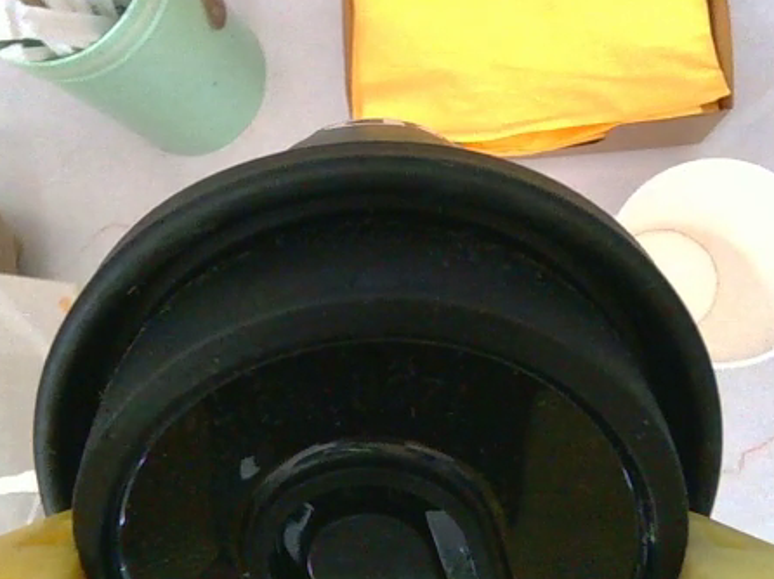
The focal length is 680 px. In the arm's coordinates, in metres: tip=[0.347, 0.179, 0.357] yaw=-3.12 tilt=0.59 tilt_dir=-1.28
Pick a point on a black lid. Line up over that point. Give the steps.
Black lid: at (377, 461)
Spot straight below the gripper: (383, 547)
Error right in the image ≈ 0.003 m
Error up in the image ≈ 0.015 m
Image right, in the arm's axes = (cos(yaw), sin(yaw)) = (cos(-3.12), sin(-3.12)) = (-1.000, -0.022)
Image up, in the arm's axes = (-sin(yaw), cos(yaw)) = (0.022, -1.000)
Move = error right · image right + error up · image up = 0.003 · (-1.000, -0.022) + 0.015 · (0.022, -1.000) = (-0.003, -0.015) m
New position = tip + move = (0.347, 0.179) + (-0.003, -0.015) = (0.344, 0.164) m
Length of the move = √((-0.003)² + (-0.015)²) = 0.015 m
Lined up before moving (within 0.02 m)? 0.015 < 0.02, so yes
